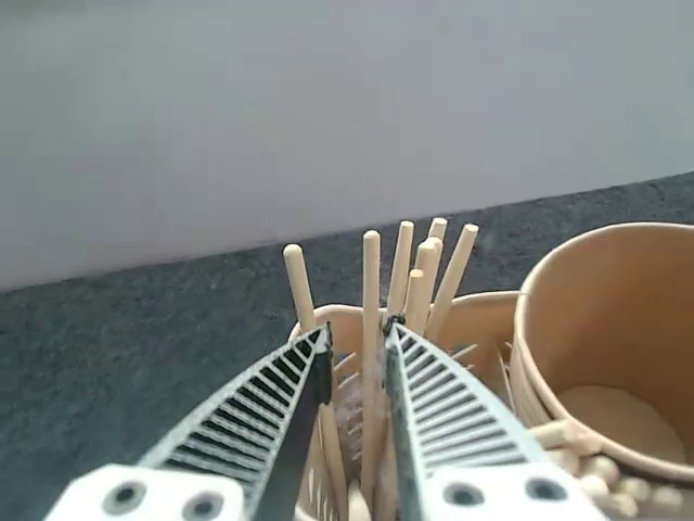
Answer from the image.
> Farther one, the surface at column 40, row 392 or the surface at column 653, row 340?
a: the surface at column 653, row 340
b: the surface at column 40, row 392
b: the surface at column 40, row 392
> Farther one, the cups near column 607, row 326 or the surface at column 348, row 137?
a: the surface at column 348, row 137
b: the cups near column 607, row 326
a: the surface at column 348, row 137
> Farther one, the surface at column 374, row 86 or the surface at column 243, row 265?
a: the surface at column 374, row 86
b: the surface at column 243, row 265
b: the surface at column 243, row 265
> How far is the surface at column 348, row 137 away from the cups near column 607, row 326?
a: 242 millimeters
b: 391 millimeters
a: 242 millimeters
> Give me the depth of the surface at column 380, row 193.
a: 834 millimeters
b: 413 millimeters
b: 413 millimeters
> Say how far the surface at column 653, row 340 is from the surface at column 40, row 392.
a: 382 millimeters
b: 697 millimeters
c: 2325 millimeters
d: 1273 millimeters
a: 382 millimeters
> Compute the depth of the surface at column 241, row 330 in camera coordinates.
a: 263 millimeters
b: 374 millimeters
b: 374 millimeters
